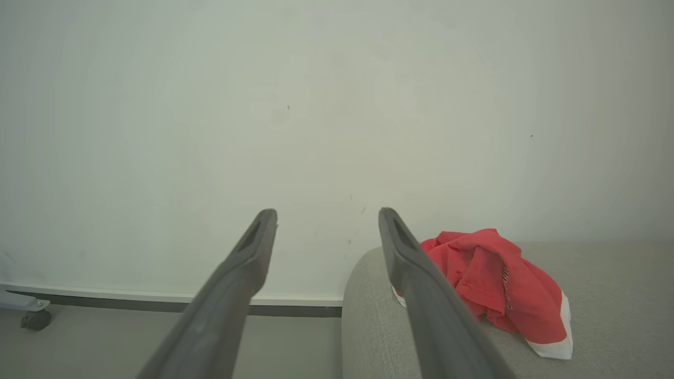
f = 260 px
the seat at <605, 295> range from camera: 33.9 cm.
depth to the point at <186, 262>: 69.5 cm.
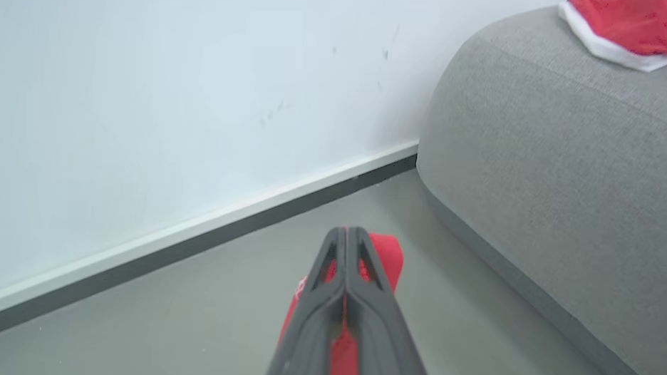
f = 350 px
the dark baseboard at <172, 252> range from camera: 53.5 cm.
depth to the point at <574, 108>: 33.1 cm.
